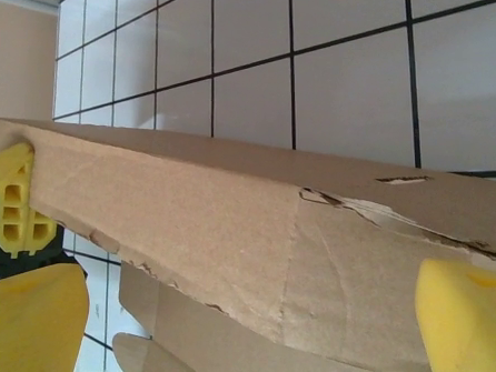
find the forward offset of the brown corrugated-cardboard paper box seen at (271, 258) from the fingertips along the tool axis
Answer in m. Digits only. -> 0.036
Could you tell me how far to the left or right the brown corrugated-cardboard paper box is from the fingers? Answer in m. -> 0.007 right
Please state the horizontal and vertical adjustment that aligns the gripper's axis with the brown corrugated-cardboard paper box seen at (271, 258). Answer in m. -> 0.007 right, 0.027 down
